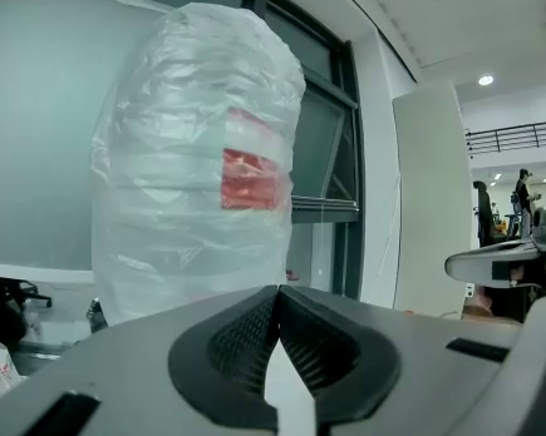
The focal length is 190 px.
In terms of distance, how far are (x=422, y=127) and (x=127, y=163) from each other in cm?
138.4

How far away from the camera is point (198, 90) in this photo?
139 mm

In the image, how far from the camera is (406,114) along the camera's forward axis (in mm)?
961

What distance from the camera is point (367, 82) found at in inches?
45.08

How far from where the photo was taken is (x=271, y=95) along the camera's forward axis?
180 millimetres

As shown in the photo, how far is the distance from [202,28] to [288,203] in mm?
222

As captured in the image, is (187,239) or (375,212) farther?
(375,212)

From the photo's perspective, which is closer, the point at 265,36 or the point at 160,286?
the point at 160,286

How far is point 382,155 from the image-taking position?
1128mm

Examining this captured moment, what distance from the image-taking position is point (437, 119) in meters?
0.811

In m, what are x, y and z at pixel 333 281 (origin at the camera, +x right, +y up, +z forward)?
(0.469, -0.506, 1.443)

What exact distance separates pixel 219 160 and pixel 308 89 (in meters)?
1.212

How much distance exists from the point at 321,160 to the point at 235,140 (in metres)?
1.244

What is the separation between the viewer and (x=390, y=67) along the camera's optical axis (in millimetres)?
1120

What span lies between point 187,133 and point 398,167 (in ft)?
4.218

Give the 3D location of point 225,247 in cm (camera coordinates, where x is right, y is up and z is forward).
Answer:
(-4.1, -2.6, 16.2)

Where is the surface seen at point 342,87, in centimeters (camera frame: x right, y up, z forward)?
(58.9, 109.1, 130.5)

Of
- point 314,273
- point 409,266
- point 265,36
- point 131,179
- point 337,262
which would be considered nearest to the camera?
point 131,179

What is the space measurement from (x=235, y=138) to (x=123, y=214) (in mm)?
119

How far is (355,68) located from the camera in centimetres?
120.2

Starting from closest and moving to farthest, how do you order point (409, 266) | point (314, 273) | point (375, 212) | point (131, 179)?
point (131, 179) < point (409, 266) < point (375, 212) < point (314, 273)

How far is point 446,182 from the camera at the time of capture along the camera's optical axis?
32.46 inches

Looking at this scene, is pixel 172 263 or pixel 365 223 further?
pixel 365 223
